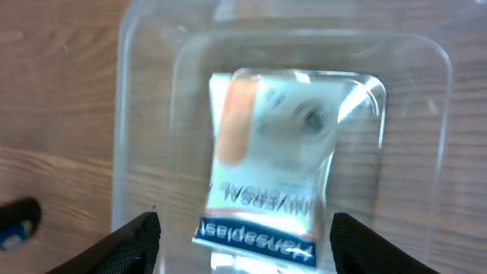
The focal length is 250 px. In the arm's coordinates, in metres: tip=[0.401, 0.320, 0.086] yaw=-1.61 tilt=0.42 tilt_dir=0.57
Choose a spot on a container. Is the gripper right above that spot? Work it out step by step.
Container: pixel (190, 39)
Where the gripper would land: (262, 189)
Offset right in the picture ~ -0.068 m
Offset up in the picture ~ 0.102 m
Picture right, in the arm's axes = (cos(yaw), sin(yaw)) = (cos(-1.61), sin(-1.61)) = (-0.039, -0.999)
Picture up, in the arm's axes = (-sin(yaw), cos(yaw)) = (0.999, -0.039)
Move = offset right * picture right + offset up * picture up = -0.068 * (-0.039, -0.999) + 0.102 * (0.999, -0.039) = (0.105, 0.064) m
Target = tip + move = (0.401, 0.320) + (0.105, 0.064) = (0.506, 0.384) m
Distance to move = sqrt(0.105**2 + 0.064**2) = 0.123 m
Lined up (within 0.02 m)? 0.123 >= 0.02, so no
